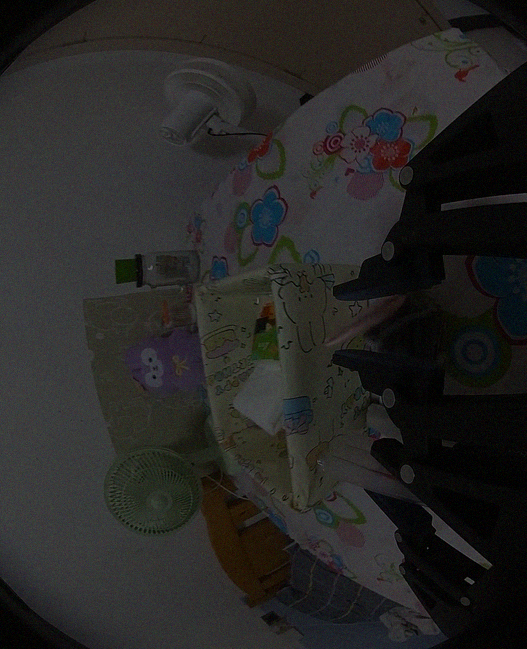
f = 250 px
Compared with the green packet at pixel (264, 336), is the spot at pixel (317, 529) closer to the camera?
nope
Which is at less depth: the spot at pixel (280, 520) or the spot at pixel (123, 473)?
That's the spot at pixel (123, 473).
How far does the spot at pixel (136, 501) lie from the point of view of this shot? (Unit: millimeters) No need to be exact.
Somewhere near 330 mm.
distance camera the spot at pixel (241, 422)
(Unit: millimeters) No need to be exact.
Depth: 293 mm.
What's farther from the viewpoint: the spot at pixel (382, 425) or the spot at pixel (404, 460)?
I think the spot at pixel (382, 425).
